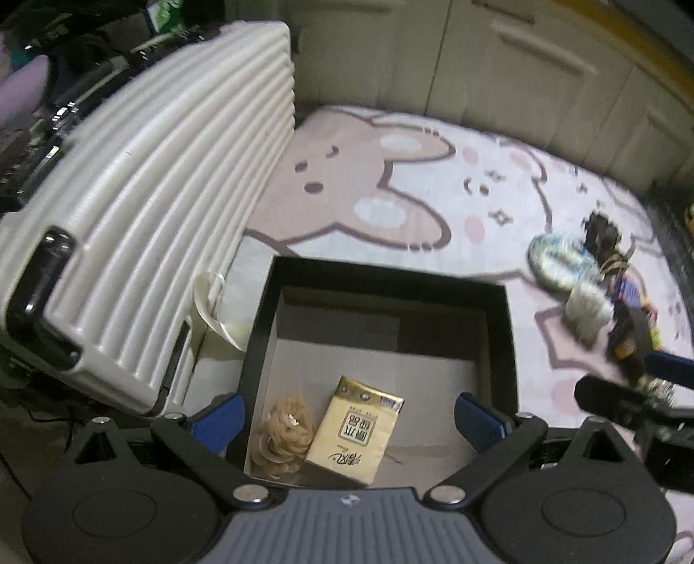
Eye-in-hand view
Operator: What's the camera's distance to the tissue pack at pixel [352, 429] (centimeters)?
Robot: 23.0 cm
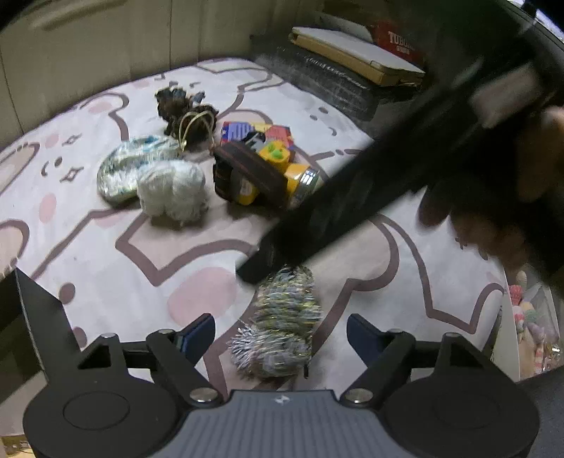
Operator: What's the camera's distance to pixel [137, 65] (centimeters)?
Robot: 37.2 cm
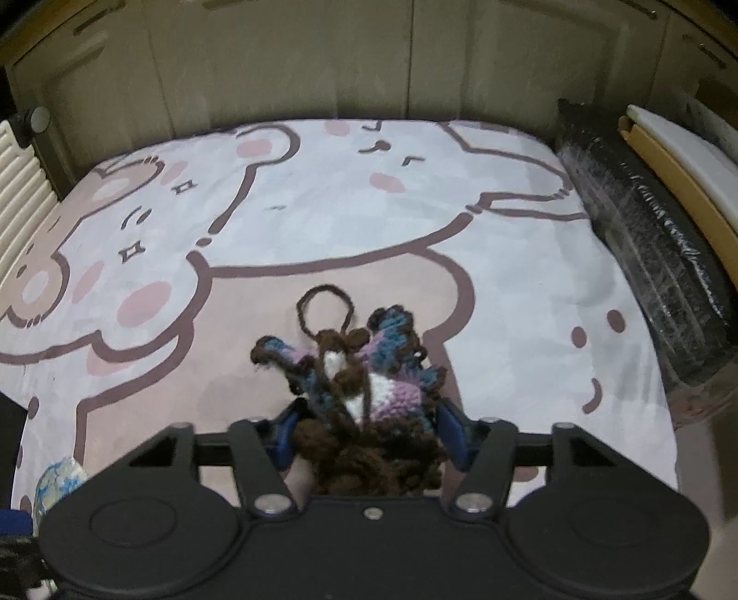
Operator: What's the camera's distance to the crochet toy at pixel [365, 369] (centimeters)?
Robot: 11.7 cm
